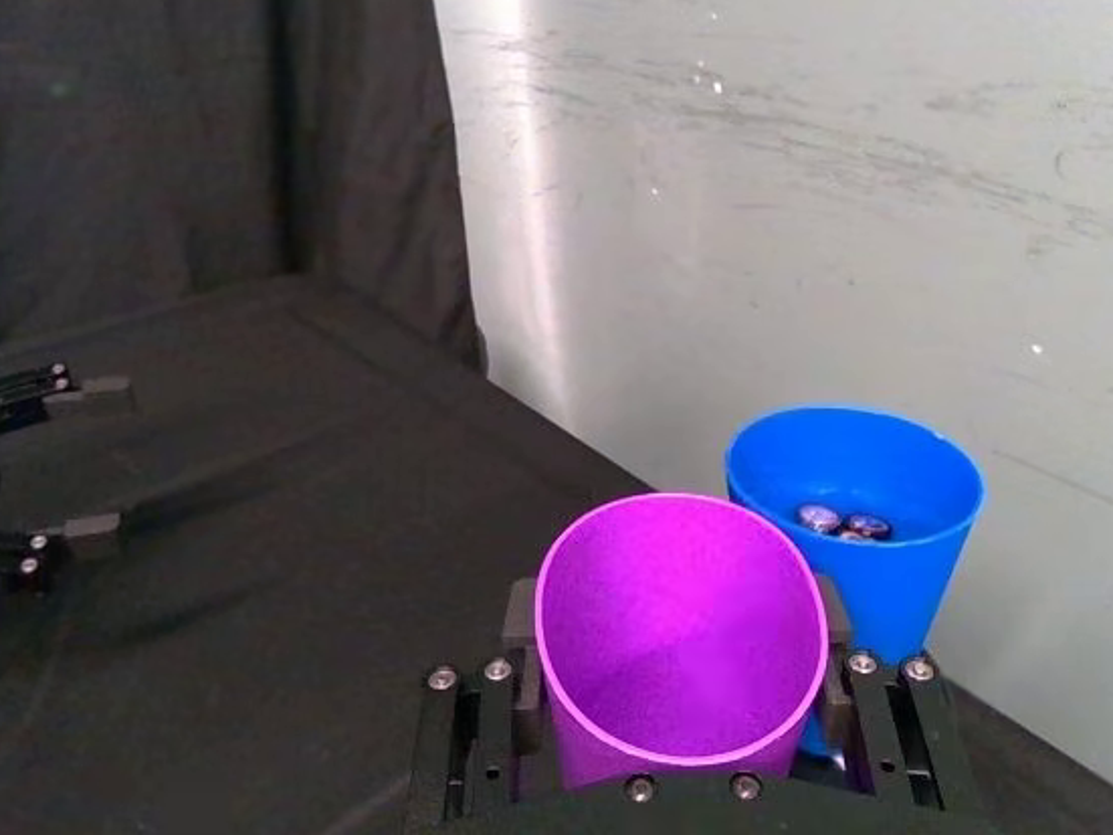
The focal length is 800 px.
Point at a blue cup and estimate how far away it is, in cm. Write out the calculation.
Pixel: (855, 461)
Endpoints: (791, 408), (944, 589)
Size in the image = √((944 - 791)² + (589 - 408)²) = 237 px
True size ≈ 6.3 cm
Distance from the camera = focal length × true size / size in the image = 800 × 6.3 / 237 = 21.3 cm
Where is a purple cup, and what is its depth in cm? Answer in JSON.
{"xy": [681, 623], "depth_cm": 17.1}
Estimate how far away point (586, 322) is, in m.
1.011
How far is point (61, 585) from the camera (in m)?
0.417
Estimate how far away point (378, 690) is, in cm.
35.7
